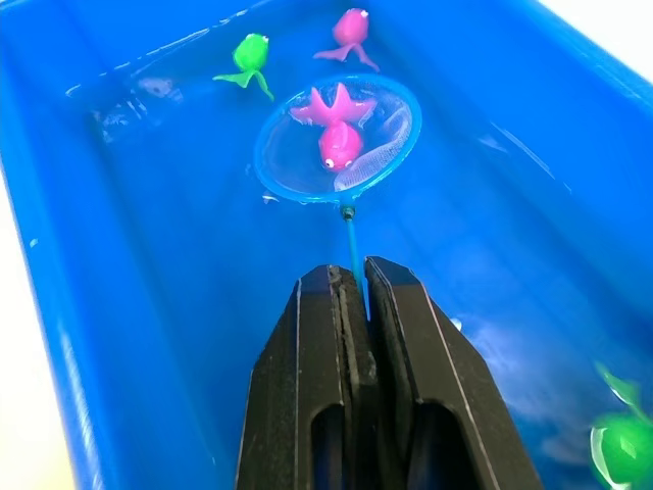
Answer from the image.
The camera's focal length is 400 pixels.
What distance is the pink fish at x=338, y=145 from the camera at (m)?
Roughly 0.165 m.

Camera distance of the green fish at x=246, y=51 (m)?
Roughly 0.212 m.

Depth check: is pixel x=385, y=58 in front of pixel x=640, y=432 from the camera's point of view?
No.

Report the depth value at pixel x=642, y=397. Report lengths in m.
Roughly 0.130 m.

